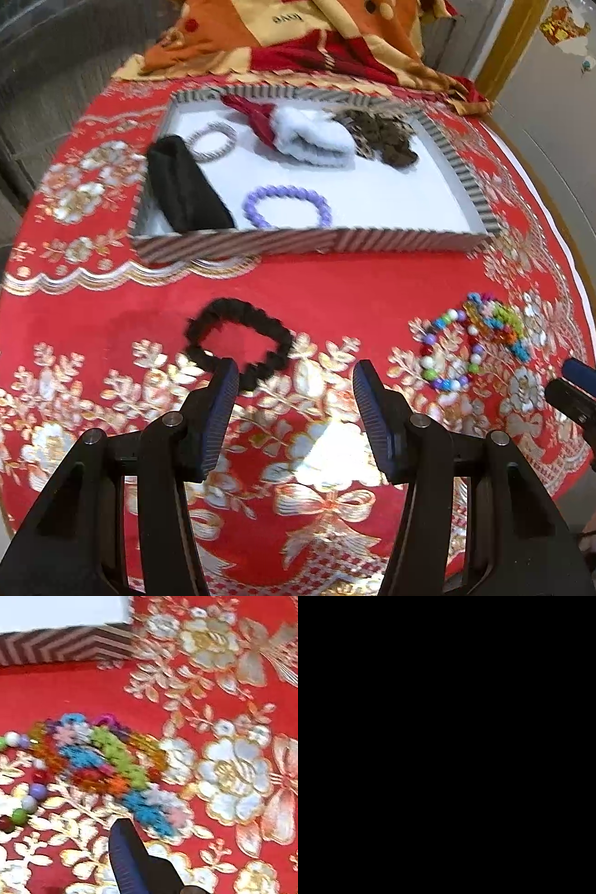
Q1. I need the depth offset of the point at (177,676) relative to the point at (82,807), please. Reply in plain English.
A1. The range offset of the point at (177,676) beyond the point at (82,807) is 0.046 m.

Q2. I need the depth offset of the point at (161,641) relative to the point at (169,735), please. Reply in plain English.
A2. The range offset of the point at (161,641) beyond the point at (169,735) is 0.038 m.

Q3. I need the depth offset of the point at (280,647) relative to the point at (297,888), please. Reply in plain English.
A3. The range offset of the point at (280,647) beyond the point at (297,888) is 0.081 m.

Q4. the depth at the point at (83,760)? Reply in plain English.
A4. The camera is separated from the point at (83,760) by 0.204 m.

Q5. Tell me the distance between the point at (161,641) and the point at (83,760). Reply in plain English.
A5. The real-world distance between the point at (161,641) and the point at (83,760) is approximately 0.114 m.

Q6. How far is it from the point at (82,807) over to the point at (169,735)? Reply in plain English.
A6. The distance from the point at (82,807) to the point at (169,735) is 0.070 m.

